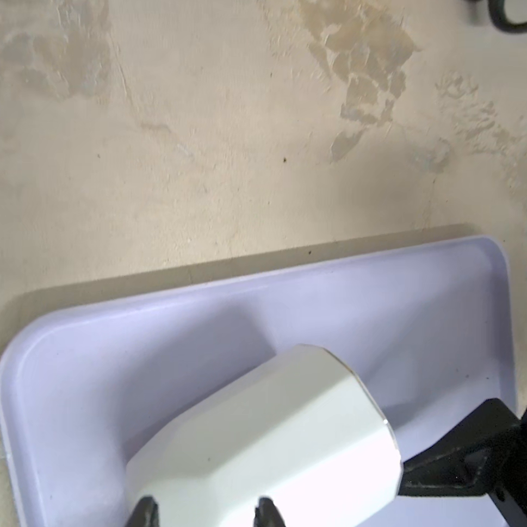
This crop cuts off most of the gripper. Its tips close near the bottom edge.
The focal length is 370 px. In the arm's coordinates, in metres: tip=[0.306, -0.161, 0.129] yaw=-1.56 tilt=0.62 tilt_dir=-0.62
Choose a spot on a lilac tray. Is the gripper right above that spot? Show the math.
Lilac tray: at (101, 371)
Going straight down, the gripper lands at: (133, 417)
Offset right in the image: about -0.017 m
Offset up in the image: about 0.024 m
Image right, in the arm's axes = (cos(yaw), sin(yaw)) = (cos(-1.56), sin(-1.56)) = (0.011, -1.000)
Image up, in the arm's axes = (-sin(yaw), cos(yaw)) = (1.000, 0.011)
Move = offset right * image right + offset up * image up = -0.017 * (0.011, -1.000) + 0.024 * (1.000, 0.011) = (0.024, 0.017) m
Target = tip + move = (0.306, -0.161) + (0.024, 0.017) = (0.330, -0.144) m
Length of the move = sqrt(0.024^2 + 0.017^2) = 0.029 m
Lined up (within 0.02 m)? 0.029 >= 0.02, so no
